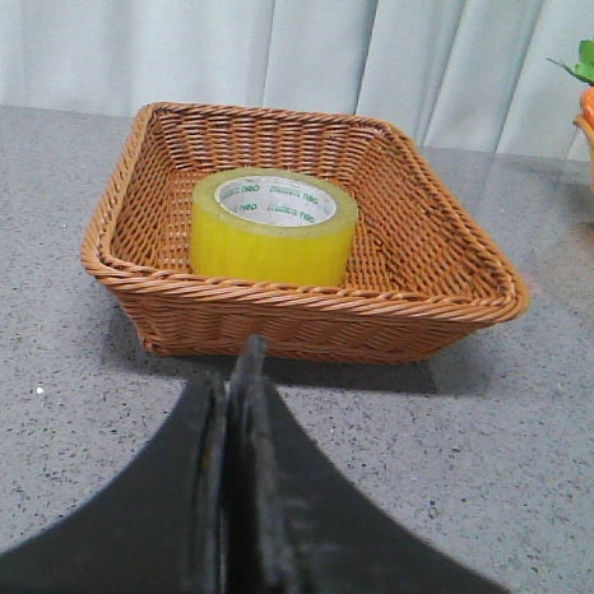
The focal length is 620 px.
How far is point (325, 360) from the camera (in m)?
0.370
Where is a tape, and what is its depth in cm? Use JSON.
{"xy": [273, 228], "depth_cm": 37.9}
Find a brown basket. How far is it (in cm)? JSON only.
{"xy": [439, 284], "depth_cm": 40.8}
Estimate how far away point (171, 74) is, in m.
0.747
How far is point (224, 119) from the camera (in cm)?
59.2
